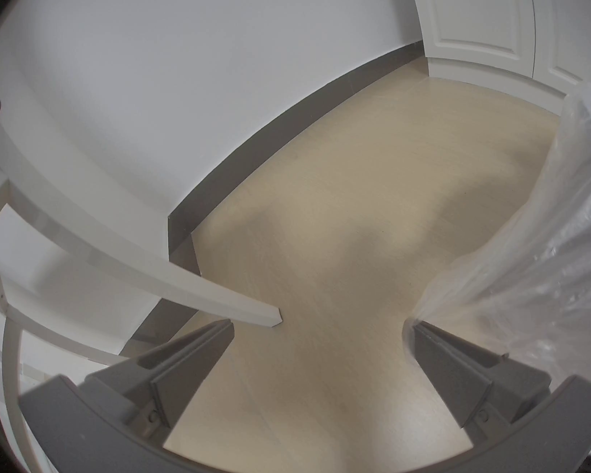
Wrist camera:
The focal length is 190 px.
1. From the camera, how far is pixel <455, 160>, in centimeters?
28.1 cm, roughly.
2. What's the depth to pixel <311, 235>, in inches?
14.0 in.
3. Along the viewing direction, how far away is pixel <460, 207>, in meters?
Roughly 0.239 m from the viewpoint.
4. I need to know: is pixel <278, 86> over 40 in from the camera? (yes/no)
No
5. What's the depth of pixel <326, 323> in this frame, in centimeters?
26.2 cm from the camera.
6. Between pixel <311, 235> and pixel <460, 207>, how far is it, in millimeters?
Roughly 274 mm.
